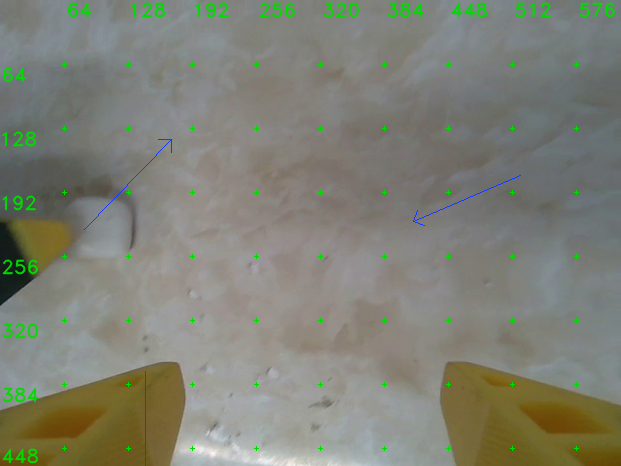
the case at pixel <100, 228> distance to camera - 28.7 cm
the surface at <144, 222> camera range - 30.1 cm
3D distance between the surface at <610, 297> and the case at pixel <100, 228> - 34.1 cm
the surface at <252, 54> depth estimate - 29.8 cm
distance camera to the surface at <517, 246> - 23.2 cm
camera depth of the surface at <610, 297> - 21.6 cm
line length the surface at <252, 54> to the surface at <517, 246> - 23.7 cm
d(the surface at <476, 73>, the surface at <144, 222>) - 26.6 cm
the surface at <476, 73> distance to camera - 25.3 cm
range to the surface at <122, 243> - 29.4 cm
